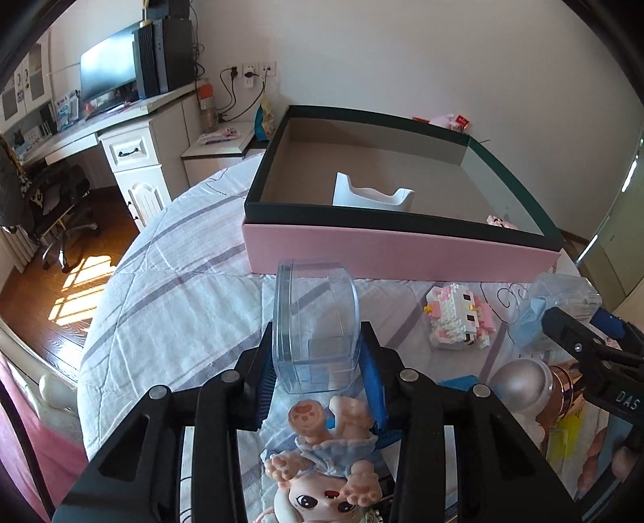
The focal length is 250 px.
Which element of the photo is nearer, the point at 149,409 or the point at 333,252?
the point at 149,409

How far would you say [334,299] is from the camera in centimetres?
10.8

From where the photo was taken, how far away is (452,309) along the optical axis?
138mm

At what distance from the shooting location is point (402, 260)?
0.161 meters

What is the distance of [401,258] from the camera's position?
160 millimetres

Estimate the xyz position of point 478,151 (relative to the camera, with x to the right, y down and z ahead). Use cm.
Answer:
(23.7, -16.6, 27.9)

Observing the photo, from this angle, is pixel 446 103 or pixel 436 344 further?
pixel 446 103

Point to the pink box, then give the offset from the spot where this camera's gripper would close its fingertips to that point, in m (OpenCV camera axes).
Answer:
[382, 252], offset (0.043, -0.043, 0.025)

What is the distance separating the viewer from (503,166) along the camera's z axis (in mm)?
232

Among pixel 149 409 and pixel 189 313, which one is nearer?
pixel 149 409

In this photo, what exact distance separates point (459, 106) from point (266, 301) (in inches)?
58.67

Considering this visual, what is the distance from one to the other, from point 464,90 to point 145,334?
1576mm

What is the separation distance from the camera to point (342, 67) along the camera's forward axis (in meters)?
0.925

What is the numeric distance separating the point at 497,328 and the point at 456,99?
1.412m

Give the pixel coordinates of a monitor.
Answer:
(109, 75)

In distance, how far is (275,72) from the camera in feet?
3.103

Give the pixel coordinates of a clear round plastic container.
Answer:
[316,322]

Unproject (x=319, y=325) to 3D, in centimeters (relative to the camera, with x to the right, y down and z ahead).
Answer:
(0.1, 2.5, 10.1)

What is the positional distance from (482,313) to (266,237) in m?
0.153

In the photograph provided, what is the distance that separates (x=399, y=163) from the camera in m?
0.301

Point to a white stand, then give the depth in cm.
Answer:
(372, 195), 16.7 cm
